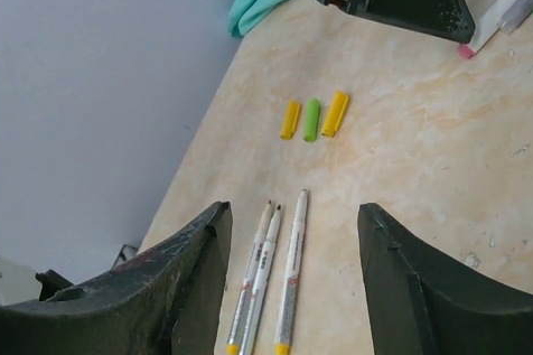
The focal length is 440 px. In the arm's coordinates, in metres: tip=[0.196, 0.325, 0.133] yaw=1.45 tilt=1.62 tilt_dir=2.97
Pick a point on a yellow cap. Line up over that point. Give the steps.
Yellow cap: at (337, 108)
Spot straight below the gripper: (487, 323)
Gap right in the image ≈ -0.065 m
Gap up in the image ≈ 0.205 m
Image right, in the arm's axes = (cos(yaw), sin(yaw)) = (cos(1.45), sin(1.45)) = (0.121, 0.993)
Image up, in the arm's axes = (-sin(yaw), cos(yaw)) = (-0.993, 0.121)
Move = gap right × image right + gap up × image up = -0.065 × (0.121, 0.993) + 0.205 × (-0.993, 0.121) = (-0.211, -0.040) m
New position = tip + move = (0.196, 0.325) + (-0.211, -0.040) = (-0.015, 0.285) m
Distance to move = √((-0.211)² + (-0.040)²) = 0.215 m
Lined up to begin with (within 0.02 m)? 0.215 ≥ 0.02, so no
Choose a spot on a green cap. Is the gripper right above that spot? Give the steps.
Green cap: at (312, 108)
Spot straight below the gripper: (487, 323)
Gap right in the image ≈ -0.094 m
Gap up in the image ≈ 0.229 m
Image right, in the arm's axes = (cos(yaw), sin(yaw)) = (cos(1.45), sin(1.45)) = (0.121, 0.993)
Image up, in the arm's axes = (-sin(yaw), cos(yaw)) = (-0.993, 0.121)
Move = gap right × image right + gap up × image up = -0.094 × (0.121, 0.993) + 0.229 × (-0.993, 0.121) = (-0.239, -0.066) m
New position = tip + move = (0.196, 0.325) + (-0.239, -0.066) = (-0.043, 0.259) m
Distance to move = √((-0.239)² + (-0.066)²) = 0.248 m
Lined up (within 0.02 m)? 0.248 ≥ 0.02, so no
